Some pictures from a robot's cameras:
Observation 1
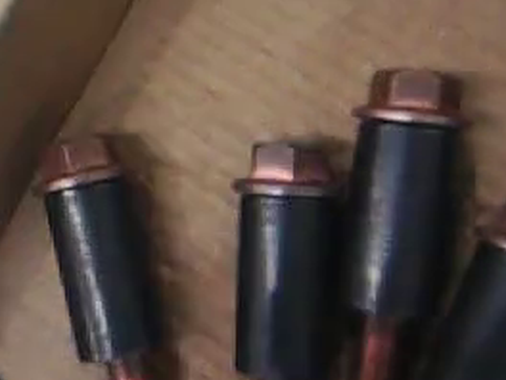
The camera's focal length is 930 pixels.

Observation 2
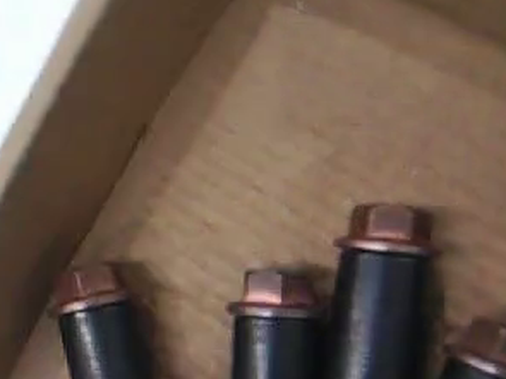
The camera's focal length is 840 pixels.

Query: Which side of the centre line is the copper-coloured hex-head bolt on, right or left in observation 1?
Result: right
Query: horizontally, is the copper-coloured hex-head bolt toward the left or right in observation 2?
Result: right
